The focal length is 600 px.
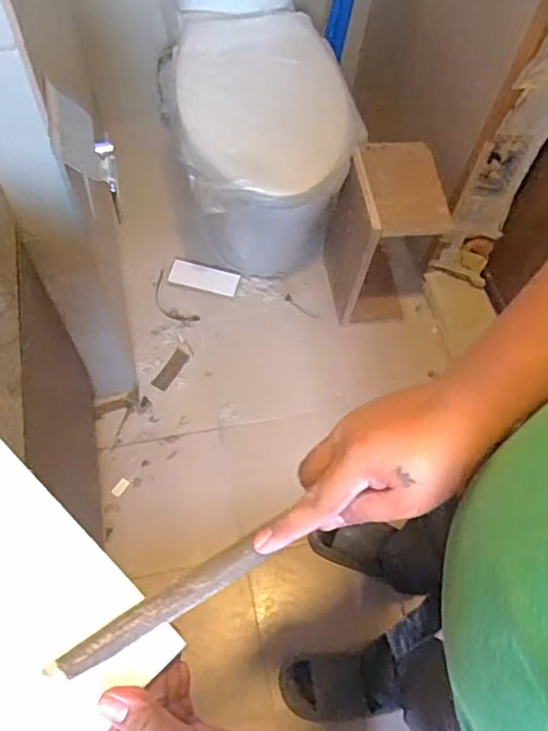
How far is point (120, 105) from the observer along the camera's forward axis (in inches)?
65.44

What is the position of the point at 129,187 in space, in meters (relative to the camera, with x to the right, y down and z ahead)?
(-0.404, -0.497, 1.670)

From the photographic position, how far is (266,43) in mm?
1373

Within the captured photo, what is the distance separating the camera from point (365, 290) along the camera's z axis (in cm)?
156.1

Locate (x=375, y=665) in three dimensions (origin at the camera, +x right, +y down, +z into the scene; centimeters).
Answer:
(19.8, 58.3, 114.9)

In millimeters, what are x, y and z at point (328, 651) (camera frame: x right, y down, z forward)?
(107, 561, 1158)

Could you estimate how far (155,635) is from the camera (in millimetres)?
362

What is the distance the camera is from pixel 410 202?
1234 mm

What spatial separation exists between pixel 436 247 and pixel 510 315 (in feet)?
3.867

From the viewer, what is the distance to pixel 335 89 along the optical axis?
137.9cm

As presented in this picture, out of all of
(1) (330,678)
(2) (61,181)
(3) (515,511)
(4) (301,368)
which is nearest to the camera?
(3) (515,511)

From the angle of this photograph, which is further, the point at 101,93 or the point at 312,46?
the point at 101,93

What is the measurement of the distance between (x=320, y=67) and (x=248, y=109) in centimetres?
22.2

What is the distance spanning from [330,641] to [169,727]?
0.931 metres

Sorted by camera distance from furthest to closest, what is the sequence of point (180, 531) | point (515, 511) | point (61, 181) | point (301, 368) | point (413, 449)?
point (301, 368), point (180, 531), point (61, 181), point (413, 449), point (515, 511)

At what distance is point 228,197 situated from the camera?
1.214m

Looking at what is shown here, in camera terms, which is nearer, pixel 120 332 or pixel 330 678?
pixel 330 678

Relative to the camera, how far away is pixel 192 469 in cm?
138.0

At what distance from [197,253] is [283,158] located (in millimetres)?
461

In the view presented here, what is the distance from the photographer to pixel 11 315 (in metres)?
0.744

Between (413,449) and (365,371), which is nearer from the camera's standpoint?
(413,449)

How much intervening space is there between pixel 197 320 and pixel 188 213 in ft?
1.083

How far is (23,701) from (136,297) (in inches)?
50.46
